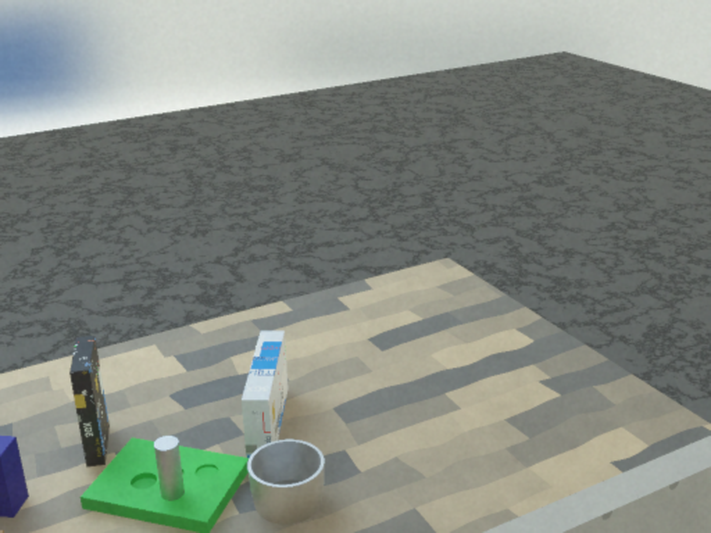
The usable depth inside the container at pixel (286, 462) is 5 cm.
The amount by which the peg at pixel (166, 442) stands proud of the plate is 6 cm.
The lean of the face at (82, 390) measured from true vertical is 0 degrees.
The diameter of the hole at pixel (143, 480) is 3 cm.
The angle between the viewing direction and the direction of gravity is 65 degrees.
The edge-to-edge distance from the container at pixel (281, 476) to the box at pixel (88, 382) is 18 cm.
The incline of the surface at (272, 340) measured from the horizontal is 1 degree.
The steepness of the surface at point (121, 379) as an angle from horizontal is 0 degrees.
